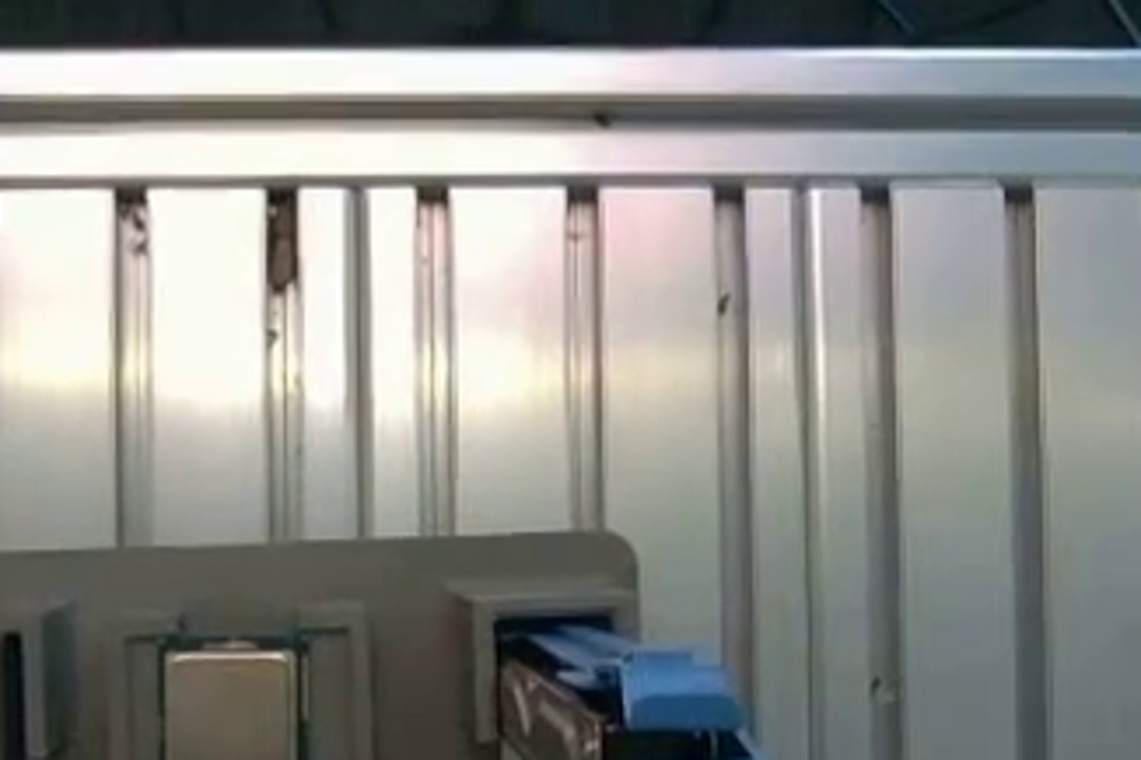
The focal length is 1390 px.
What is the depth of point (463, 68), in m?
0.369
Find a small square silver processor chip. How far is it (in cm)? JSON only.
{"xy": [229, 709], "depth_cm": 34.2}
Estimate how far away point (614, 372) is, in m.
0.370
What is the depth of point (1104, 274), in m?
0.375
